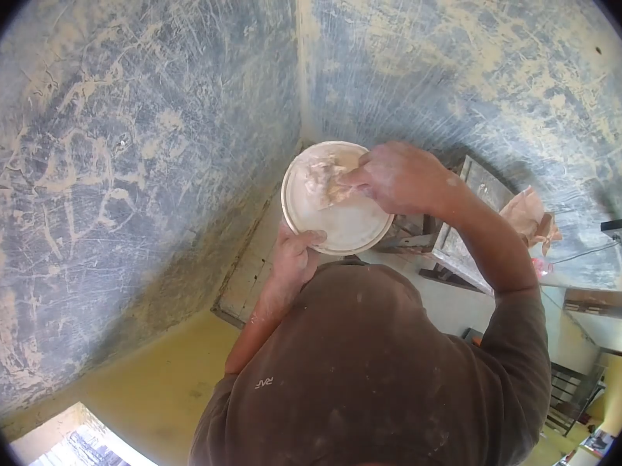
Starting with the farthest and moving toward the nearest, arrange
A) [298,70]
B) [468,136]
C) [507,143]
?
1. [298,70]
2. [468,136]
3. [507,143]

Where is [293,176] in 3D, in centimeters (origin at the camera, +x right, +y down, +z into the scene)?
(-2.6, -8.6, 35.6)

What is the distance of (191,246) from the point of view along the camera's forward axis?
0.755 m

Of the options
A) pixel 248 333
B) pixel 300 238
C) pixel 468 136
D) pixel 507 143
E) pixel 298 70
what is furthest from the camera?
pixel 298 70

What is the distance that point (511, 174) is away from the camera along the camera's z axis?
705mm

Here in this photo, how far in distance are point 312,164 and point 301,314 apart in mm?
233

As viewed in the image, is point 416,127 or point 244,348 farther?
point 416,127

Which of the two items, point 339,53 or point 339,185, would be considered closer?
point 339,185

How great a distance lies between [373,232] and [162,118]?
0.436 metres

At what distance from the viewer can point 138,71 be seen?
22.7cm

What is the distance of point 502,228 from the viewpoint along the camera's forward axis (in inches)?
8.82

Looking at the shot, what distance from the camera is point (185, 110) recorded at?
39.5 centimetres

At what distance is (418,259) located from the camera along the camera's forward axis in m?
1.489

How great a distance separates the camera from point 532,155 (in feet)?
1.733

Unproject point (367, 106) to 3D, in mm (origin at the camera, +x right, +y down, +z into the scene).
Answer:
(232, -519, 866)

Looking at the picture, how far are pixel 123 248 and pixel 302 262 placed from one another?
16.04 inches

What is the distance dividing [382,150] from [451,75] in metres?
0.542

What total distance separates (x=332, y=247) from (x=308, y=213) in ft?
0.207

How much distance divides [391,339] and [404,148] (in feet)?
0.727

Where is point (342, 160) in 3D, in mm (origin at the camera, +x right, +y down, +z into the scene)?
(50, -114, 362)

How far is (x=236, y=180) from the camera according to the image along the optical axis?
0.843 meters

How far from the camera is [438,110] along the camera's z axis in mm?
668

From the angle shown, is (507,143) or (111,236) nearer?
(111,236)
